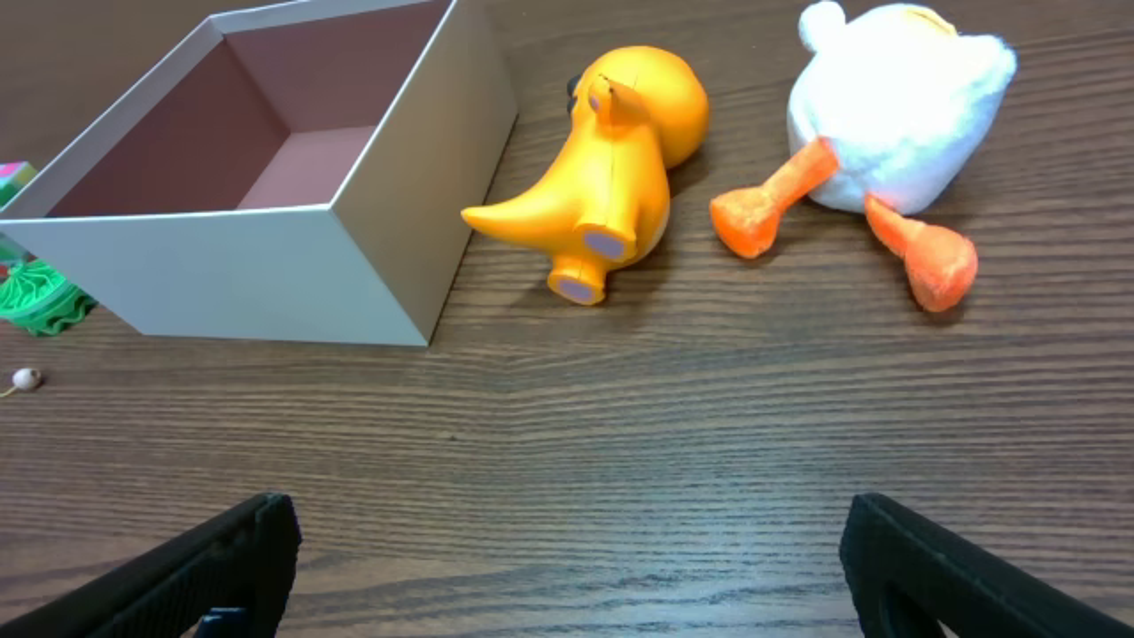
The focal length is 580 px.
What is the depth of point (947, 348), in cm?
21.9
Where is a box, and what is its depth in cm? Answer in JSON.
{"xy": [305, 103], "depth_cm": 40.6}
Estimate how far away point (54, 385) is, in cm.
31.2
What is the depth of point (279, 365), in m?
0.285
